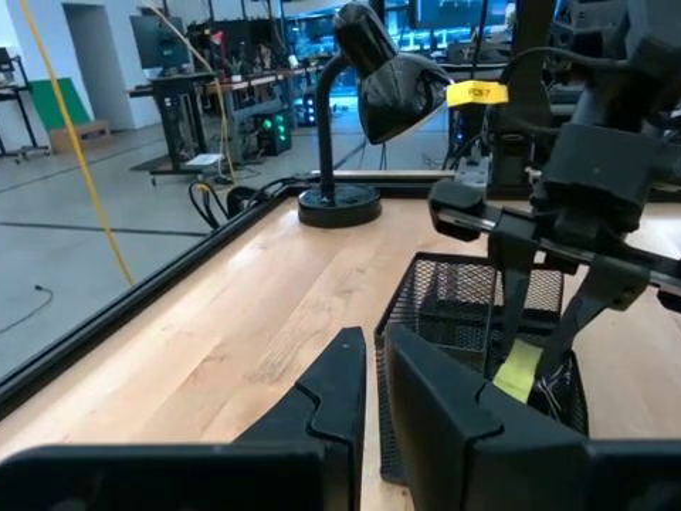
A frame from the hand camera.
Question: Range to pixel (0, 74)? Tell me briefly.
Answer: 5.30 m, roughly.

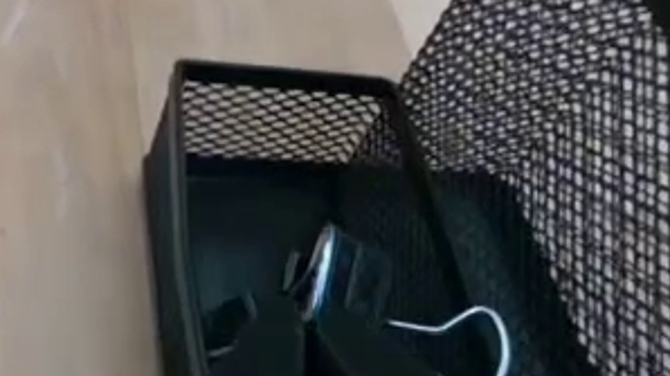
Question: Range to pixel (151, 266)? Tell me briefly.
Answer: 0.16 m, roughly.

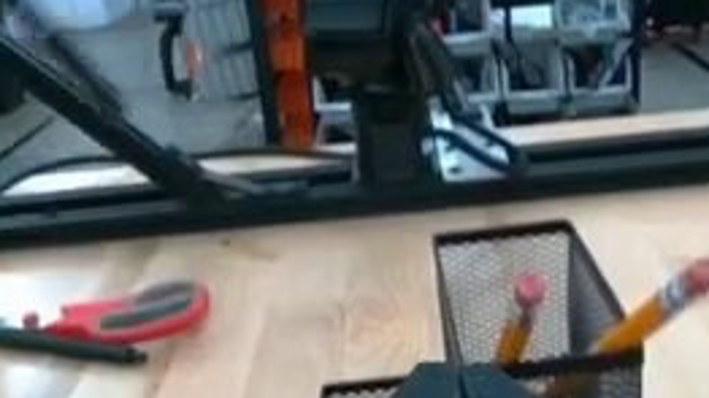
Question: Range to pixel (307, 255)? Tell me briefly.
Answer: 0.59 m, roughly.

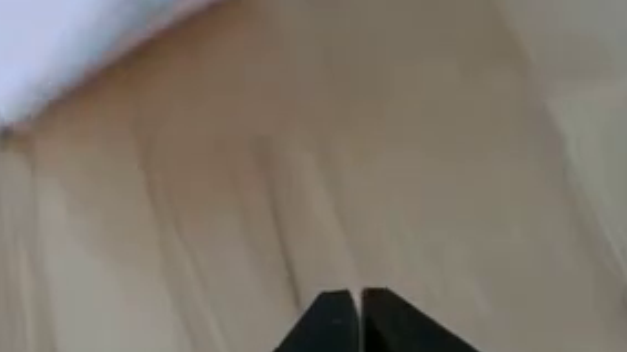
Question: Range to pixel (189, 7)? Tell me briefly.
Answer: 0.17 m, roughly.

